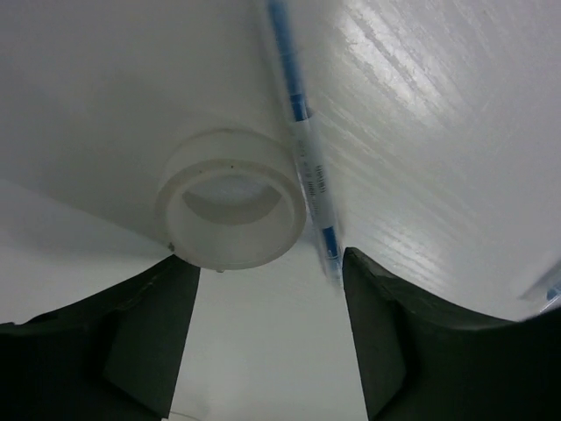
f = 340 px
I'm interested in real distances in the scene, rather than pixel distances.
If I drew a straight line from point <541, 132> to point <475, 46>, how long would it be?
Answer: 49 millimetres
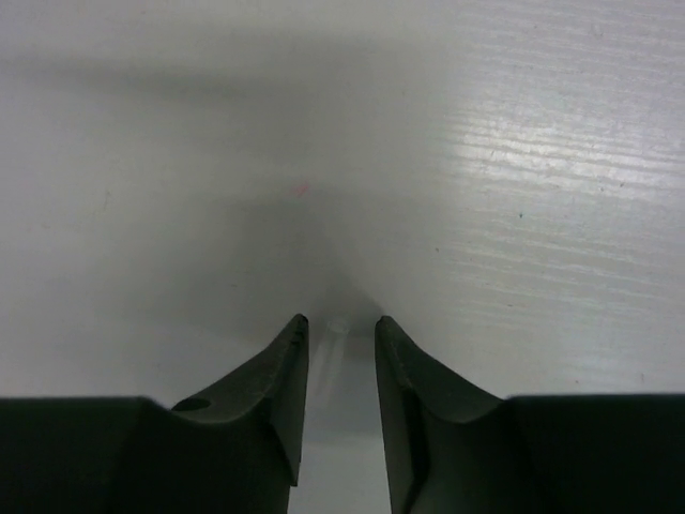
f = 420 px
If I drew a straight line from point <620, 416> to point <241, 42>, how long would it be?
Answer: 137 millimetres
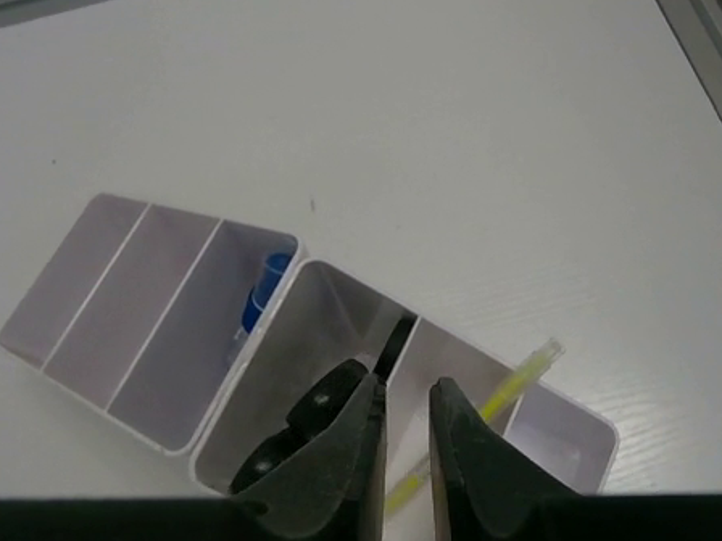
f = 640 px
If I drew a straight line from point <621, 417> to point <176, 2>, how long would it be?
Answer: 422 millimetres
